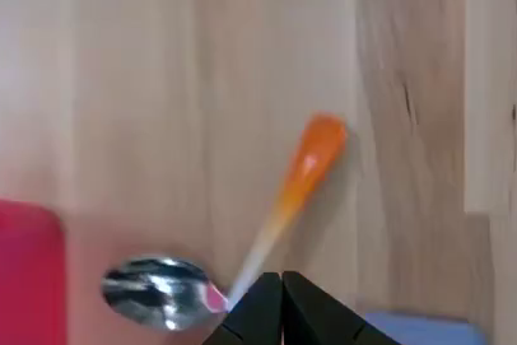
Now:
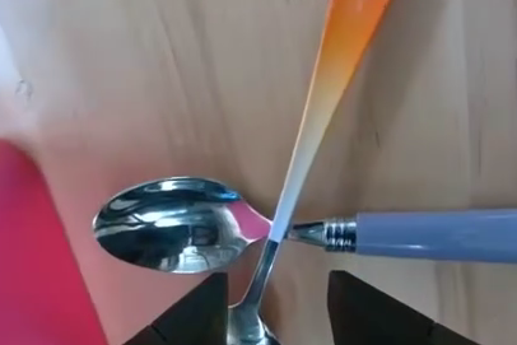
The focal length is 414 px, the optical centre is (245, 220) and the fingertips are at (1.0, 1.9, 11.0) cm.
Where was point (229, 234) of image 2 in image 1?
[198, 303]
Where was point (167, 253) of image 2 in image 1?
[152, 310]
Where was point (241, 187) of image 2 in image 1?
[211, 273]
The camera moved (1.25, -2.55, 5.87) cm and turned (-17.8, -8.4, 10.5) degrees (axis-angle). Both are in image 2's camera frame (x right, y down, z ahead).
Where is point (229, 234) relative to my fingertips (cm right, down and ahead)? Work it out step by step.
Same point in image 1: (198, 303)
Lens distortion: small
With the camera's turn undone = (198, 303) rotated by (17.8, 8.4, -10.5) degrees = (263, 175)
Shift in y = 175 - 234 = -59 px
Pixels from centre = 175 - 220 = -45 px
Depth = (focal length × move down - pixels from centre × move ahead) / shift = (414 × (-2.55) - (-45) × 5.87) / (-59) = (-1055.7 - (-264.15)) / (-59) = -791.55 / (-59) = 13.4 cm
Right of the camera = (x - centre x) × depth / focal length = (229 - 245) × 13.4 / 414 = -0.5 cm
Down from the camera = (y - centre y) × depth / focal length = (234 - 220) × 13.4 / 414 = 0.5 cm
Offset = (right, down, depth) - fingertips = (-0.5, 0.5, 13.4) - (1.0, 1.9, 11.0) = (-1.5, -1.4, 2.4) cm
Is that point where the fingertips would close? no
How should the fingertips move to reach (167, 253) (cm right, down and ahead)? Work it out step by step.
Same point in image 1: (152, 310)
Lens distortion: small
With the camera's turn undone = (152, 310) rotated by (17.8, 8.4, -10.5) degrees = (221, 189)
Shift in y = 189 - 253 = -64 px
Pixels from centre = 189 - 220 = -31 px
Depth = (focal length × move down - pixels from centre × move ahead) / shift = (414 × (-2.55) - (-31) × 5.87) / (-64) = (-1055.7 - (-181.97)) / (-64) = -873.73 / (-64) = 13.7 cm
Right of the camera = (x - centre x) × depth / focal length = (167 - 245) × 13.7 / 414 = -2.6 cm
Down from the camera = (y - centre y) × depth / focal length = (253 - 220) × 13.7 / 414 = 1.1 cm
Offset = (right, down, depth) - fingertips = (-2.6, 1.1, 13.7) - (1.0, 1.9, 11.0) = (-3.6, -0.8, 2.7) cm
Is that point where the fingertips would close? no
